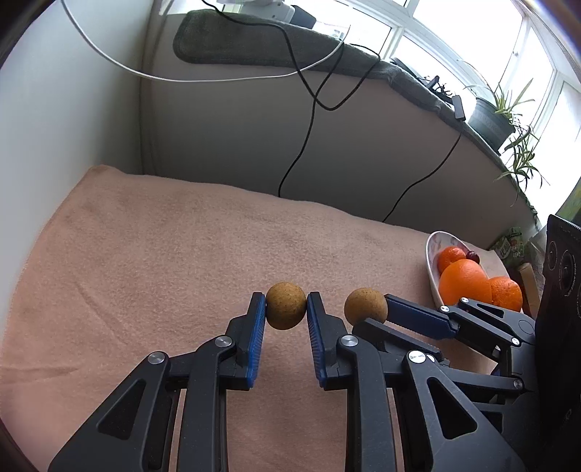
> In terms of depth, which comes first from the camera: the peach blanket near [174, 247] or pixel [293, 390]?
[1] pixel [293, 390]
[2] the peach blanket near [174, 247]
1
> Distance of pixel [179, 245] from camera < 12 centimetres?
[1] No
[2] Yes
1
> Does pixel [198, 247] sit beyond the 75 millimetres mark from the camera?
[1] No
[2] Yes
2
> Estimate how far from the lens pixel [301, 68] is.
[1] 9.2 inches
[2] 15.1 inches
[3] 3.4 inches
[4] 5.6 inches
1
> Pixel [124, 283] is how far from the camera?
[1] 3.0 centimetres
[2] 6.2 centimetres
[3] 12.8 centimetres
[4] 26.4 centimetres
3
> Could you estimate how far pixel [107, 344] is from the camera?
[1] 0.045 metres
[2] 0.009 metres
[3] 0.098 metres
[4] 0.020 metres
3
